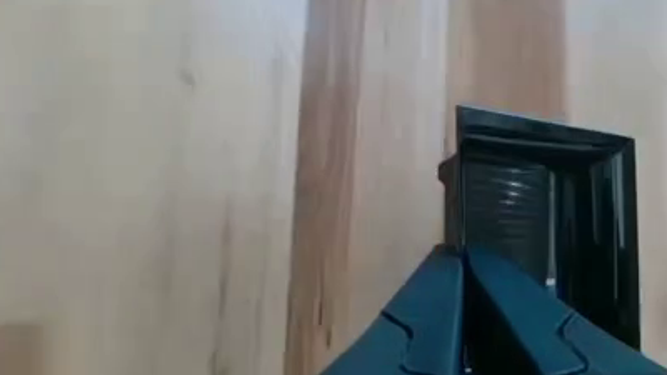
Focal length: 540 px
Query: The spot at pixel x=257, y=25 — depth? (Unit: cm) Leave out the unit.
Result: 15.3
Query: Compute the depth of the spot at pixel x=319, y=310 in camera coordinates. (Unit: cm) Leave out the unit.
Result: 15.0
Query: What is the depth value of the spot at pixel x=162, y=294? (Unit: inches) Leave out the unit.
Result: 5.7
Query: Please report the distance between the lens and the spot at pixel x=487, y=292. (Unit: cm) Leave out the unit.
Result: 8.0
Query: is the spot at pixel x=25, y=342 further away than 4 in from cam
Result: yes
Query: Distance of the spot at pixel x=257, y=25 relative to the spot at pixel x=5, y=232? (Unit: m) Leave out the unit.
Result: 0.079
